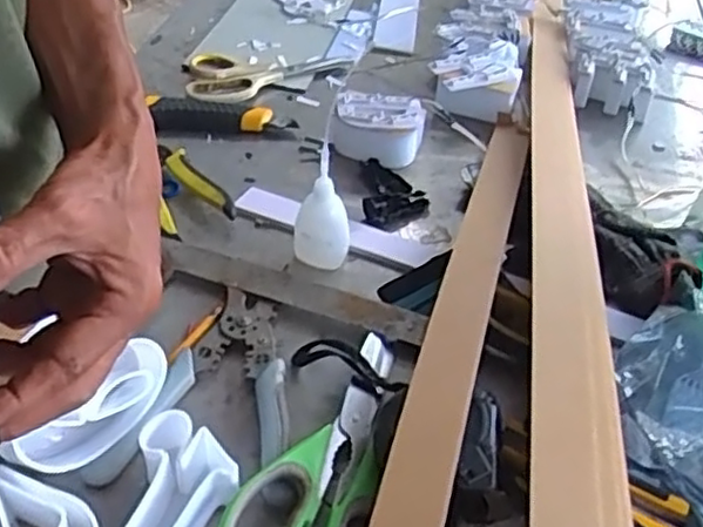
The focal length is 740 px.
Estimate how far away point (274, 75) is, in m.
0.799
